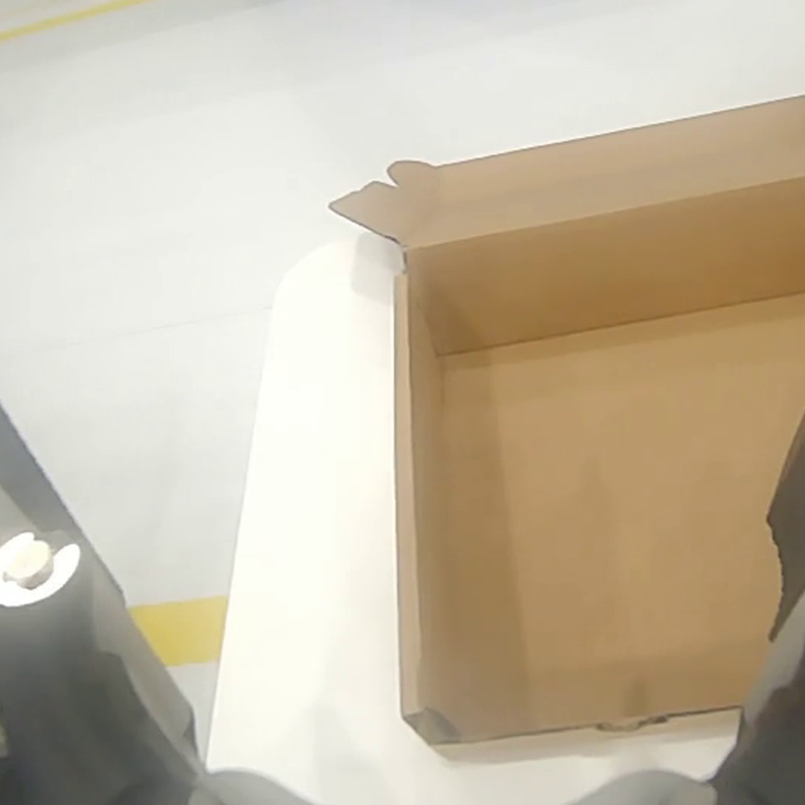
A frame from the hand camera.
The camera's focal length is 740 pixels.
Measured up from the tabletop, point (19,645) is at 0.25 meters.
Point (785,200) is 0.05 meters above the tabletop.
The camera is 0.31 meters above the tabletop.
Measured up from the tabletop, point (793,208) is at 0.05 meters.
